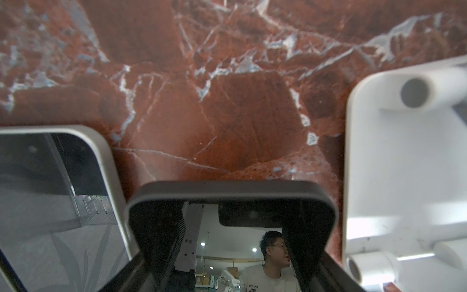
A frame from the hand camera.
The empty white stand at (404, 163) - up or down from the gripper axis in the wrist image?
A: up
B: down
A
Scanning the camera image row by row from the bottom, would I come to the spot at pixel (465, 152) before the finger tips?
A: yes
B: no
B
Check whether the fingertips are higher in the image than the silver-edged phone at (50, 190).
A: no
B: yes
A
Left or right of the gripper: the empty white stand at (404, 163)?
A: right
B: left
A
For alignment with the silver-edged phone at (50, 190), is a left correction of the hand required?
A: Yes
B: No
A
